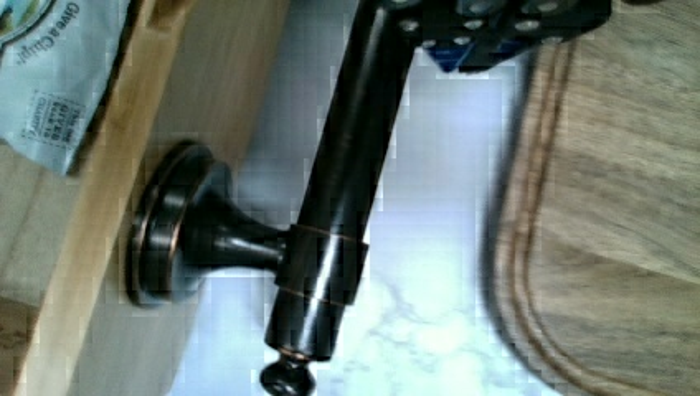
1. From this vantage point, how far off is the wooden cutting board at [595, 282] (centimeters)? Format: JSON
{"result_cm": 22}
